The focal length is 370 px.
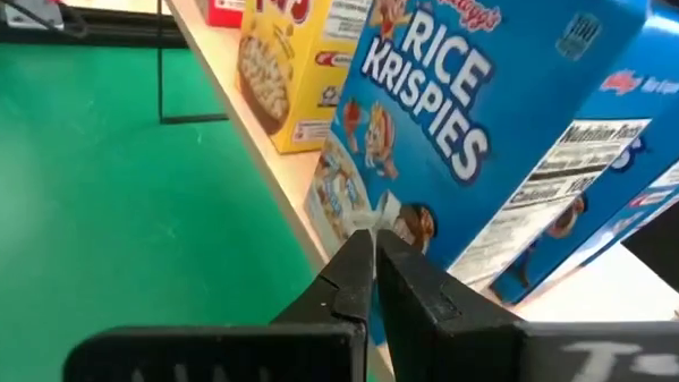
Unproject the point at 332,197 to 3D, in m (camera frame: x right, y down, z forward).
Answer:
(-0.003, 0.003, 0.147)

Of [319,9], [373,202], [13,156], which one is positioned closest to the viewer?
[373,202]

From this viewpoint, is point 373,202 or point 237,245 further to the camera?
point 237,245

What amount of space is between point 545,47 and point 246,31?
170mm

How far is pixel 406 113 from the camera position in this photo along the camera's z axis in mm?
104

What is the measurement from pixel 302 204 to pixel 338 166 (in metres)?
0.041

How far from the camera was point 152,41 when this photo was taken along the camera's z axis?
1.637 ft

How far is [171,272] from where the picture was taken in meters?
0.287

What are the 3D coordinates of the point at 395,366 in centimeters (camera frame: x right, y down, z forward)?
(1.3, 4.1, 8.6)

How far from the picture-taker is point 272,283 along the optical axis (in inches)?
12.03

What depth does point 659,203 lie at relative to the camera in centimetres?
13.2

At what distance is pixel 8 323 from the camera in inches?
9.13

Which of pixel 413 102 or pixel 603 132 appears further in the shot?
pixel 413 102

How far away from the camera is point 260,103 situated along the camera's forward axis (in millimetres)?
201

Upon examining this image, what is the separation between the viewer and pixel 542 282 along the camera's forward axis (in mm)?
150

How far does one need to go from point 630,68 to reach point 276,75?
0.148 m

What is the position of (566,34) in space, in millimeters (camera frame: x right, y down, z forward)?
(42, -29, 66)

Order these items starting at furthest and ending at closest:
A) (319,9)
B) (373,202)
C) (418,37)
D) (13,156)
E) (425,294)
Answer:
(13,156)
(319,9)
(373,202)
(418,37)
(425,294)

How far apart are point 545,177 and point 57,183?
0.365 metres

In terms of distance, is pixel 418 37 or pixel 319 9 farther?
pixel 319 9

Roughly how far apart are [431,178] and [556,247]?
76 millimetres

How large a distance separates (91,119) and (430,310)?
1.385ft

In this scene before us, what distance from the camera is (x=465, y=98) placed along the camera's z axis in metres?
0.086
